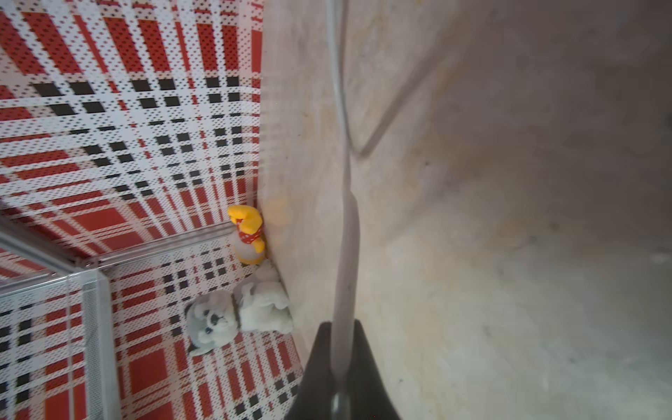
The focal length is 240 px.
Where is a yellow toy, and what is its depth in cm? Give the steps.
Location: (248, 242)
Edges: (243, 205), (250, 264)
Span in pixels = √((250 - 243)² + (264 - 205)²) = 59 px
Real span ≈ 16.8 cm
Distance = focal length × real span / span in pixels = 240 × 16.8 / 59 = 68.3 cm
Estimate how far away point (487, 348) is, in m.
0.128
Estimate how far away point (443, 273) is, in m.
0.143
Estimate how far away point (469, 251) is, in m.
0.125
